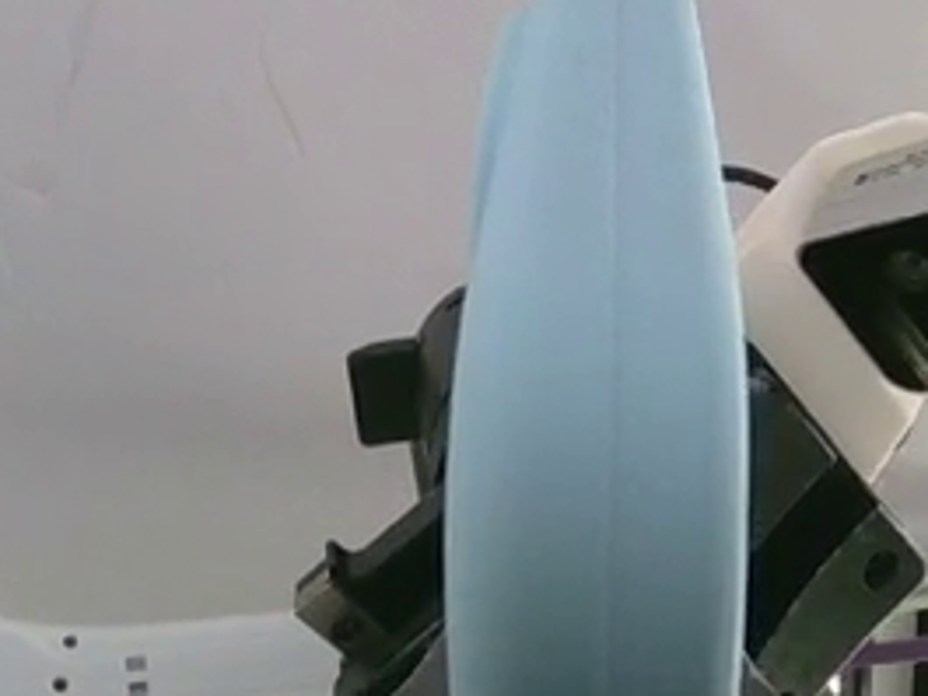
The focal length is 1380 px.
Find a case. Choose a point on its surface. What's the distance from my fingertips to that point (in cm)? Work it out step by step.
Where the fingertips would meet: pixel (588, 592), depth ~ 14.9 cm
Case: pixel (597, 449), depth ~ 6.4 cm
Ahead = object depth - fingertip depth = 6.4 - 14.9 = -8.5 cm
Right of the fingertips ~ 0.1 cm
Down from the fingertips ~ -1.6 cm
Distance = sqrt(ahead**2 + right**2 + down**2) = sqrt((-8.5)**2 + 0.1**2 + (-1.6)**2) = 8.6 cm
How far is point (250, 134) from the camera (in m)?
0.752
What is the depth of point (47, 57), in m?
0.714
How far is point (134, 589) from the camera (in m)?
0.877
